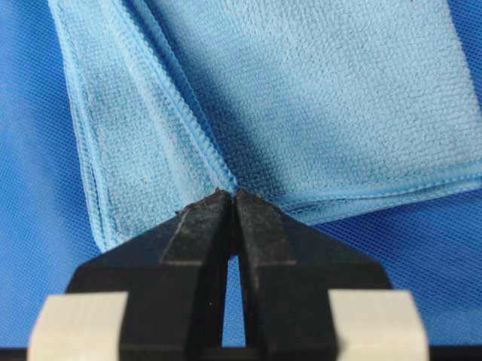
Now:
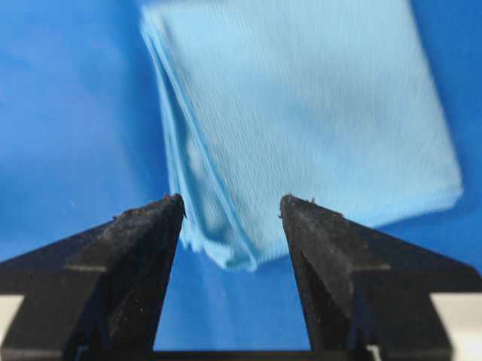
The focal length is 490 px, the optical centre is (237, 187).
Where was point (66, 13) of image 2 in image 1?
out of view
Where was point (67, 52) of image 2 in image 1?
out of view
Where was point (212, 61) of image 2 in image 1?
out of view
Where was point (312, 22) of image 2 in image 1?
out of view
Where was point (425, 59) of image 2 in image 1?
out of view
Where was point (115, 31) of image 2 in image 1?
out of view
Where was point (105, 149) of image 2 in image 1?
out of view
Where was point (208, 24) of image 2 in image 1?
out of view
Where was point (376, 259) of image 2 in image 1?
on the gripper
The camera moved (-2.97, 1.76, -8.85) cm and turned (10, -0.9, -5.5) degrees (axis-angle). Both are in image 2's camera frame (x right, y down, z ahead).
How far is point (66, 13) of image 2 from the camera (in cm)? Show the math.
Match in image 1: out of view, so can't triangulate
Estimated depth ≈ 30.7 cm
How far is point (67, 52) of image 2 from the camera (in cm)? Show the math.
Match in image 1: out of view, so can't triangulate
Estimated depth ≈ 30.4 cm
